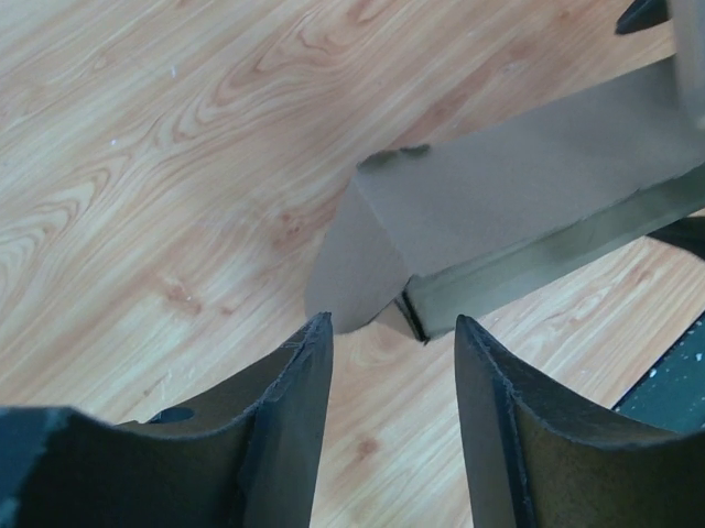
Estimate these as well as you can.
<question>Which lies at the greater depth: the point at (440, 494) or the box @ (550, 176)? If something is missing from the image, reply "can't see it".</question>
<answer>The point at (440, 494).</answer>
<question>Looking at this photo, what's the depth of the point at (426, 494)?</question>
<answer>Around 0.347 m.</answer>
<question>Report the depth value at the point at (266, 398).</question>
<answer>Around 0.084 m.</answer>
